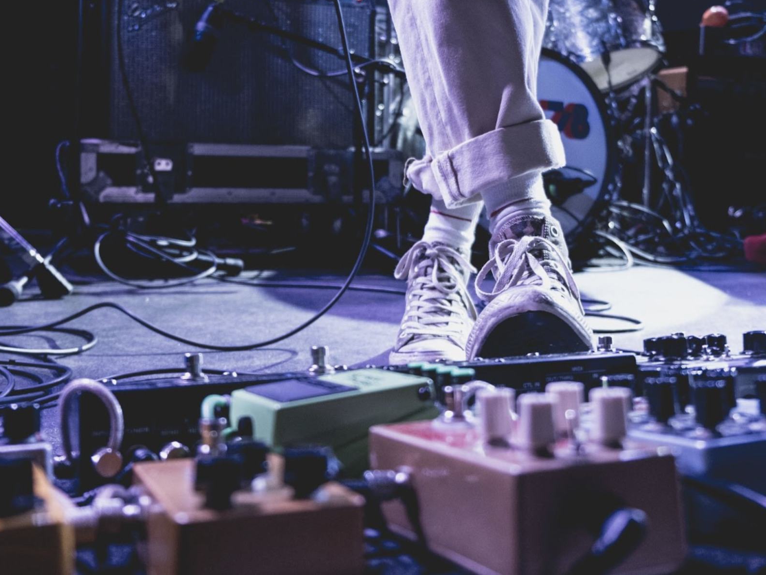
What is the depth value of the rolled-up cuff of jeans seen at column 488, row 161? 5.3 feet
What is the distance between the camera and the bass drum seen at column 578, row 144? 9.9 feet
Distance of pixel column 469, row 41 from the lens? 5.3 feet
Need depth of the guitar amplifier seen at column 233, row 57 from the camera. 10.1 feet
